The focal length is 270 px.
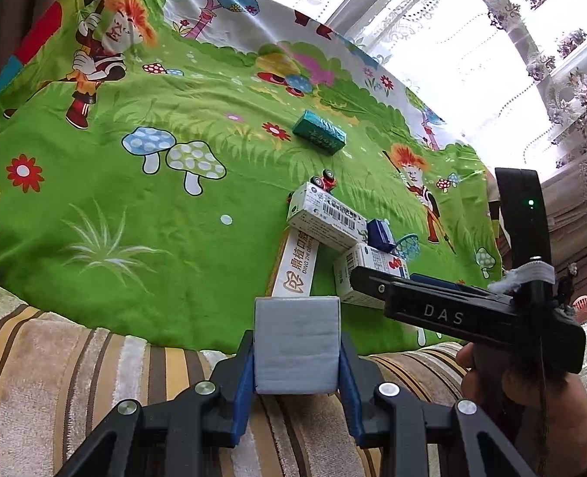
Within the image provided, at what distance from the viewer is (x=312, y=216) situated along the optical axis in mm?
211

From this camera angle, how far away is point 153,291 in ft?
0.495

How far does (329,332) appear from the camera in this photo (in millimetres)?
102

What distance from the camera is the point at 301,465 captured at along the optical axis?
0.251 feet

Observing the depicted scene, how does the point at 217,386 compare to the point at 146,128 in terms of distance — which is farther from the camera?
the point at 146,128

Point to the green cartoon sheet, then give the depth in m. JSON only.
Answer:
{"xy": [104, 210], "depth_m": 0.152}

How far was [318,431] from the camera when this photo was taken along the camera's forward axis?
95 millimetres

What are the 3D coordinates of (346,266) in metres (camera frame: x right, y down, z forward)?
(0.046, 0.025, 0.231)

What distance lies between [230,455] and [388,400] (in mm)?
60

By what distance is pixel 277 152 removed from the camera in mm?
304

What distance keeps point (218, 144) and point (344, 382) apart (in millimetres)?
244

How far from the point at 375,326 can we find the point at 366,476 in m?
0.169

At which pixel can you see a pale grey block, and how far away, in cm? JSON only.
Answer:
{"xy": [297, 345], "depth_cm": 9.9}

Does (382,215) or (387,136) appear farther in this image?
(387,136)

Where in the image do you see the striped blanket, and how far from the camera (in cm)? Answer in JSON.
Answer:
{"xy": [82, 358], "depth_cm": 7.4}

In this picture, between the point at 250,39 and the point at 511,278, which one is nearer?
the point at 511,278

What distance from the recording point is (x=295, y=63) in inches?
17.83

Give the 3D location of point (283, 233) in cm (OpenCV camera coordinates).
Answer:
(-0.9, -0.5, 23.5)

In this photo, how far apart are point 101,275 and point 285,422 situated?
13.5cm

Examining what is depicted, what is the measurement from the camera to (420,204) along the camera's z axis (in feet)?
1.549
